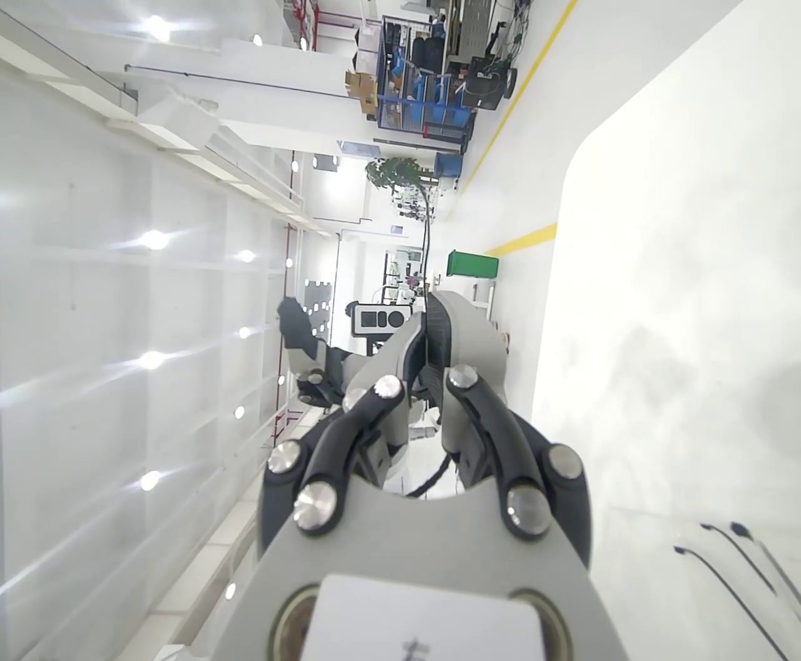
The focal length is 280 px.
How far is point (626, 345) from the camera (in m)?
0.262
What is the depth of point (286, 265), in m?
6.979
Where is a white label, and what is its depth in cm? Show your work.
Position in the image: (363, 618)
Opposite edges: (312, 617), (538, 617)
Apparent span = 538 − 312 = 226 px
Actual span ≈ 3.4 cm
Depth = focal length × actual span / apparent span = 280 × 3.4 / 226 = 4.2 cm
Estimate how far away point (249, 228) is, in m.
5.617
